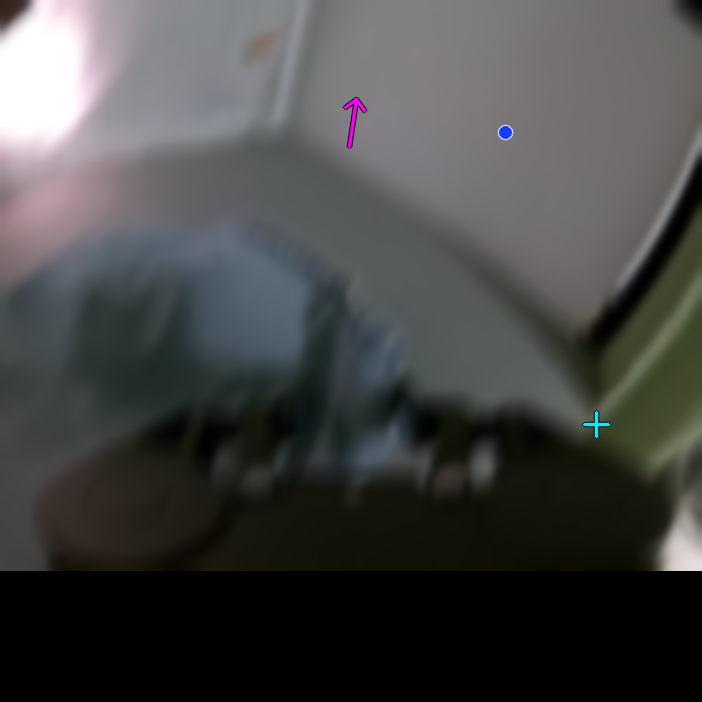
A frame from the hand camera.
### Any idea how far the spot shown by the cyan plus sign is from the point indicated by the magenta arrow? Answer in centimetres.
57.3 centimeters

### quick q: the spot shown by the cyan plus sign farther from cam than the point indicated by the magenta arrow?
no

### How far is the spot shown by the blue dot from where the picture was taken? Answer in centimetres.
33.4 centimeters

